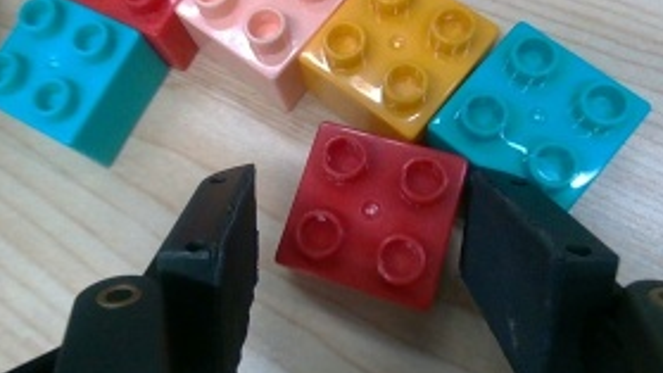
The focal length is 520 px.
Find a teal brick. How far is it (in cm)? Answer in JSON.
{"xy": [538, 115], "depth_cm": 10.3}
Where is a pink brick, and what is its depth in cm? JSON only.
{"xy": [269, 1], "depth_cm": 11.8}
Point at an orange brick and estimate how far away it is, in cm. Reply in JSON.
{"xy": [400, 43], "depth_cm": 11.1}
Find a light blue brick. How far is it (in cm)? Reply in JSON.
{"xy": [62, 72], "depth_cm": 12.1}
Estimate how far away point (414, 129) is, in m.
0.106
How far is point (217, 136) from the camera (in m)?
0.132
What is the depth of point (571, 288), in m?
0.067
